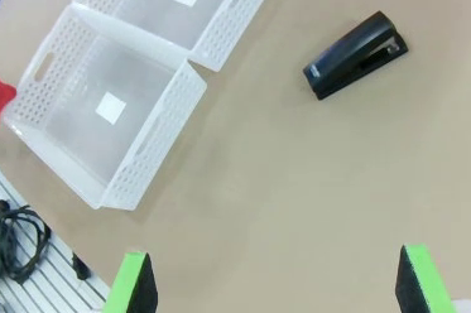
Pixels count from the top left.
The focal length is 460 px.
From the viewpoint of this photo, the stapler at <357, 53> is 48.1 cm away.
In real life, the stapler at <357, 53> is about 11.0 cm long.
